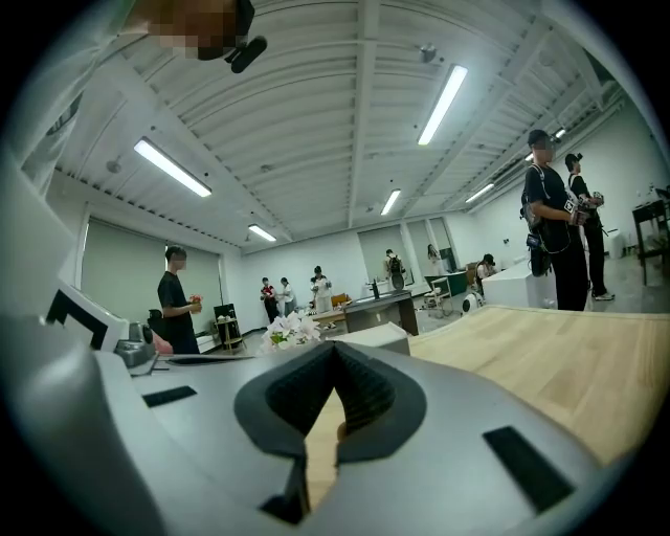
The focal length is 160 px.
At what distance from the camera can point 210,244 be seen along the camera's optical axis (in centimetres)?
357.3

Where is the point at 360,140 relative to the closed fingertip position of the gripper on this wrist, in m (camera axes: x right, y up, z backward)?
(0.356, 1.655, -1.591)

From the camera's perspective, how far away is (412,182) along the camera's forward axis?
3213 millimetres

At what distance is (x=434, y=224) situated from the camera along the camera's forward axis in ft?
14.668

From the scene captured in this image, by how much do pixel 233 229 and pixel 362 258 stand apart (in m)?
3.589

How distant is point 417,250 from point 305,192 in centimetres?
362.3

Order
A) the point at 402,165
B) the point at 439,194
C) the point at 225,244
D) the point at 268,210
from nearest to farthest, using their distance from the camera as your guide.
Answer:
1. the point at 402,165
2. the point at 268,210
3. the point at 439,194
4. the point at 225,244

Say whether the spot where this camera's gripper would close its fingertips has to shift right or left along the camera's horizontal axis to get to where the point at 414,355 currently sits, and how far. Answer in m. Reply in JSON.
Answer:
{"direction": "right", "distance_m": 0.246}

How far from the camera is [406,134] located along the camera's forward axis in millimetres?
1821

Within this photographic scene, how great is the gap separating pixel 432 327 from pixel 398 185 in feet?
9.917

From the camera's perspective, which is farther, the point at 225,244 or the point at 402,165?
the point at 225,244

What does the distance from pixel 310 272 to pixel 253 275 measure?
5.903 feet

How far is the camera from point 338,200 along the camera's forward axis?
3479 millimetres

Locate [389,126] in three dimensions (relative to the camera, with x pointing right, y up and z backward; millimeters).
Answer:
(766, 1896, -1660)

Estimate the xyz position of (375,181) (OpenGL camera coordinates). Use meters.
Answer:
(0.868, 1.751, -2.993)

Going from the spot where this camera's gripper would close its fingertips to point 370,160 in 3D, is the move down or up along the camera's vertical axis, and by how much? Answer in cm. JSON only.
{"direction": "up", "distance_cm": 183.0}

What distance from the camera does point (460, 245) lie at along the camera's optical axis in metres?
4.159

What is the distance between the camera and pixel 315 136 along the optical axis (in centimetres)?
169.9

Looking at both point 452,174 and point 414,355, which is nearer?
point 414,355

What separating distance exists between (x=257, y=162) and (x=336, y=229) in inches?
120.14

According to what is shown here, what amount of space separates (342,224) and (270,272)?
2.624 metres

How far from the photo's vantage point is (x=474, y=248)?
161.32 inches

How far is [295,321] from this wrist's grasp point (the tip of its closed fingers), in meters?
0.388

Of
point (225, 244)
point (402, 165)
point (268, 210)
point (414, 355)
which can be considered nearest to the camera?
point (414, 355)

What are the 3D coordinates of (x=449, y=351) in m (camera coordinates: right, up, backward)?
(0.328, -0.240, -0.356)

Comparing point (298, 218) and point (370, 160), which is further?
point (298, 218)

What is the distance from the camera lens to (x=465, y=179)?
313.4cm
